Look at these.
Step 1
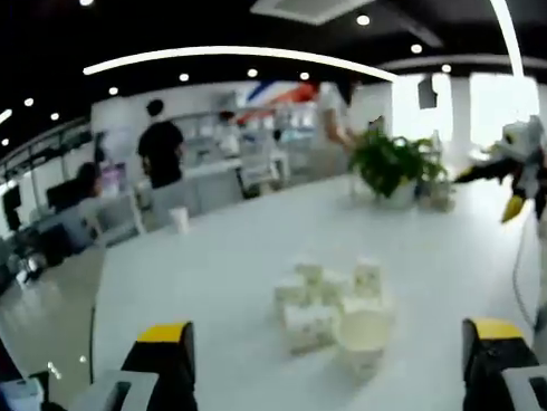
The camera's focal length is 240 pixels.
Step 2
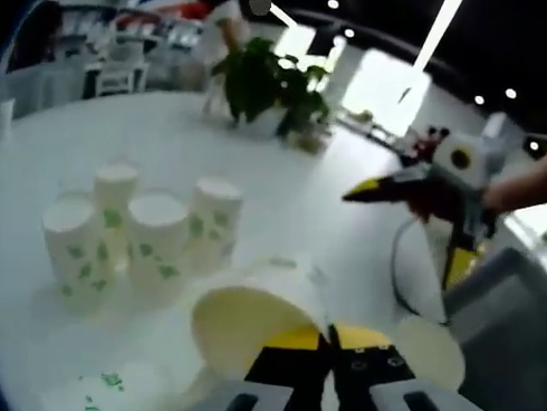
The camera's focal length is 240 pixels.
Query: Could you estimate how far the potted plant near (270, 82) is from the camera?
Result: 59.8 centimetres
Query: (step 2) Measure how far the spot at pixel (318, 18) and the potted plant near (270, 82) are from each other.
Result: 484.0 centimetres
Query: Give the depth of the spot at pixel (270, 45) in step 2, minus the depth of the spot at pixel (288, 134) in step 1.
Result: -399.7 centimetres
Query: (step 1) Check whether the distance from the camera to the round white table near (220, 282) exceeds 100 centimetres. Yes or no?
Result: No
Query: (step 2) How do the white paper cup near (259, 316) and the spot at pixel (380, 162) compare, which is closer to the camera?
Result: The white paper cup near (259, 316)
